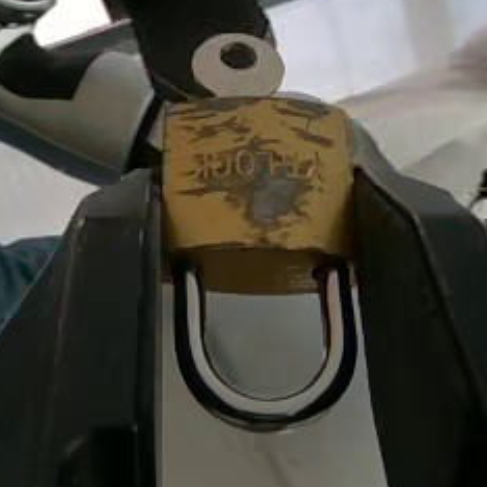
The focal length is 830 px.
I'd like to know the width of the small boxy gold-coloured brass padlock. (Unit: mm)
Answer: Around 22 mm
How far off is the small boxy gold-coloured brass padlock from whoever took this picture? (Unit: mm)
Answer: Around 100 mm
